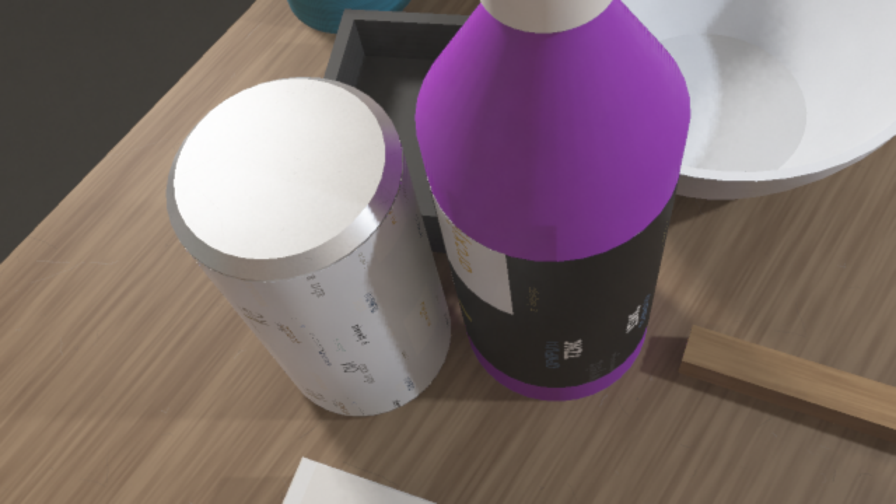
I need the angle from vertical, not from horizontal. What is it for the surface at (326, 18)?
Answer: About 1°.
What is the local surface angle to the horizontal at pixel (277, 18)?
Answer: About 0°.
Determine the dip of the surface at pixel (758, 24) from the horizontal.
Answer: About 55°.
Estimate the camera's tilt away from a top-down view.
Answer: About 29°.
